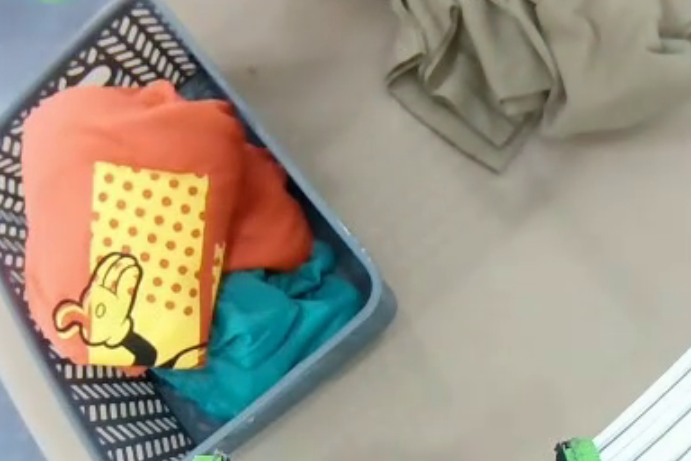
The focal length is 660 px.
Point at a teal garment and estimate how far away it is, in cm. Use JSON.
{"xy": [272, 343], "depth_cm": 44.4}
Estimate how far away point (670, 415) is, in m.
0.564
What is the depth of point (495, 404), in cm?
46.4
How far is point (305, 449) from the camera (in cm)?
48.9
